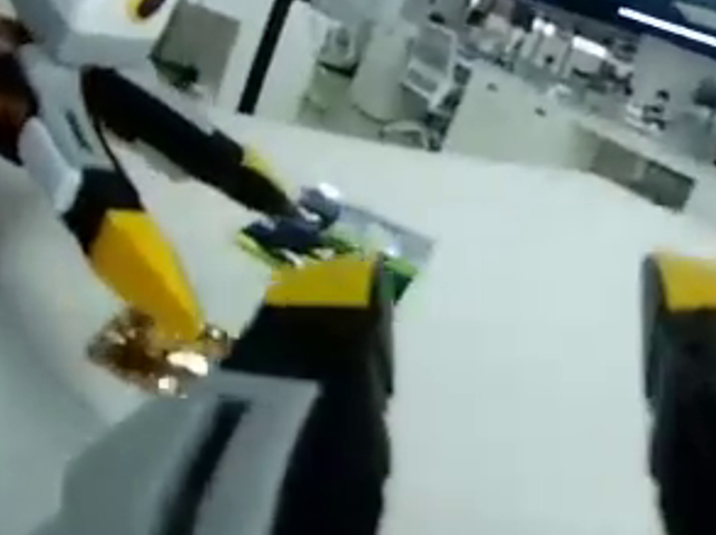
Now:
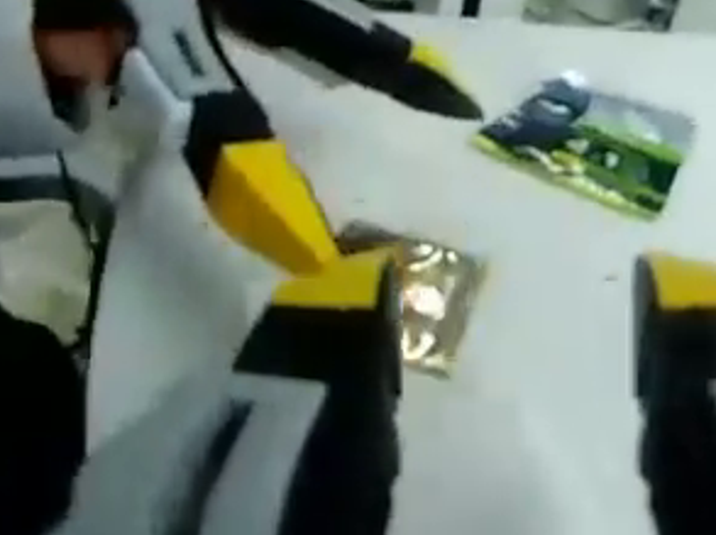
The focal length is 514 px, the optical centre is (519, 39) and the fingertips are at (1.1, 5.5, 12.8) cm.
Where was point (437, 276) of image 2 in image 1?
[207, 348]
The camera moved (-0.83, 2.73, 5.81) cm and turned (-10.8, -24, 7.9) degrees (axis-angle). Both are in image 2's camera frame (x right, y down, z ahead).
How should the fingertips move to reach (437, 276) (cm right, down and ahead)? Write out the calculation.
Same point in image 1: (207, 348)
Lens distortion: too large to triangulate
Estimated depth ≈ 18.7 cm
Right of the camera ≈ -3.2 cm
Down from the camera ≈ 9.4 cm
Offset = (right, down, depth) − fingertips = (-3.2, 9.4, 18.7) − (1.1, 5.5, 12.8) = (-4.3, 3.9, 5.9) cm
Between the fingers? no
